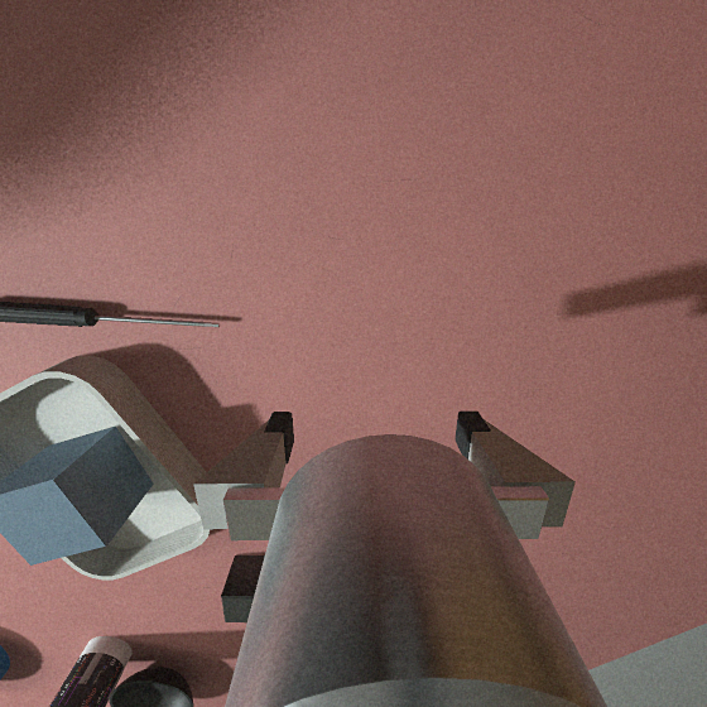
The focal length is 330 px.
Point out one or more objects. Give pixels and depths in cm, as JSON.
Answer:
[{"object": "block", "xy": [71, 496], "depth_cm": 21.5}, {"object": "screwdriver", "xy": [73, 316], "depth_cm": 22.2}, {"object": "tray", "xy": [82, 415], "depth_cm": 26.1}, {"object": "bowl", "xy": [153, 691], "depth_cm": 39.3}]

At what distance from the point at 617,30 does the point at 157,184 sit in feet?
0.911

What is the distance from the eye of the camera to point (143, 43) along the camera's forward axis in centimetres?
18.2

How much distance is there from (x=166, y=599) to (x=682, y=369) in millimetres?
513

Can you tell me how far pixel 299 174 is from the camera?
206 millimetres

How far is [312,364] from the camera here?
252 mm

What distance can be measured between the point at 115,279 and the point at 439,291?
22.2 centimetres

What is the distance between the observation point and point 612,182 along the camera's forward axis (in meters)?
0.211

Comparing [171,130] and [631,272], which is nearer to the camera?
[171,130]

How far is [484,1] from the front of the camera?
0.178m

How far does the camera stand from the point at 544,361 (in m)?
0.254

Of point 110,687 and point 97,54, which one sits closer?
point 97,54

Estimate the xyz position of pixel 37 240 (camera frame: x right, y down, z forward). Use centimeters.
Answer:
(-20.6, -7.3, 21.7)

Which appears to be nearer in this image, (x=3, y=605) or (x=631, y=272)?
(x=631, y=272)

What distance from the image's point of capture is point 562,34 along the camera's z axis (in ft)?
0.603

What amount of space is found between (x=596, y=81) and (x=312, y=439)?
0.978 feet

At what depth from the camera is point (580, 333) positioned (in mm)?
247

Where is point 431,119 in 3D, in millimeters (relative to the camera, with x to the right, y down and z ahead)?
(46, -138, 197)
